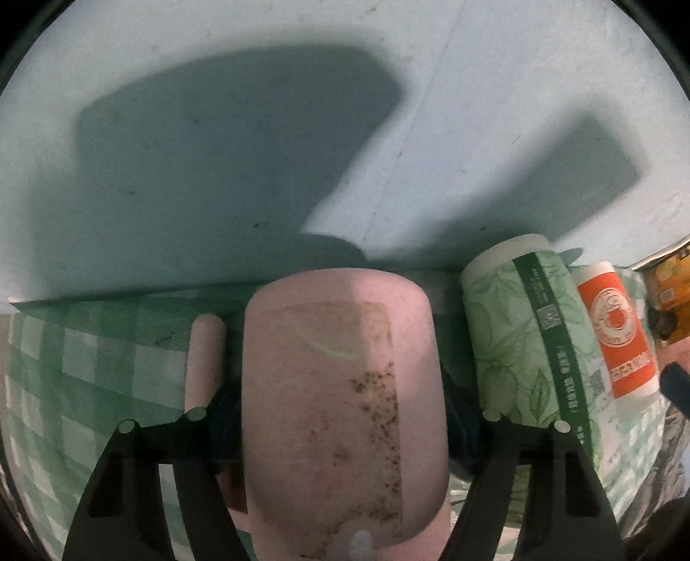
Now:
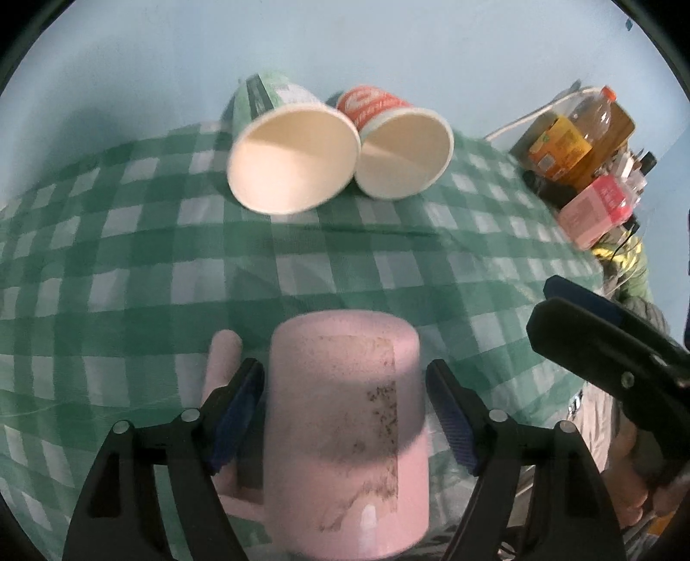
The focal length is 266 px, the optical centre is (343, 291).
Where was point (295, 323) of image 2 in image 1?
moved
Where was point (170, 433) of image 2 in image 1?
on the gripper
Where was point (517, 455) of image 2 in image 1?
on the gripper
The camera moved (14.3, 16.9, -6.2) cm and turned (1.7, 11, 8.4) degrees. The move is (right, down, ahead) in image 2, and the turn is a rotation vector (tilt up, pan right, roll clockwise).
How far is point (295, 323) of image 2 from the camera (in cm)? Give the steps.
Same point in image 1: it moved, so can't triangulate
Estimated depth ≈ 10.1 cm
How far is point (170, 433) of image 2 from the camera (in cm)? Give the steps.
Same point in image 1: it moves with the camera, so can't triangulate
Estimated depth ≈ 6.2 cm
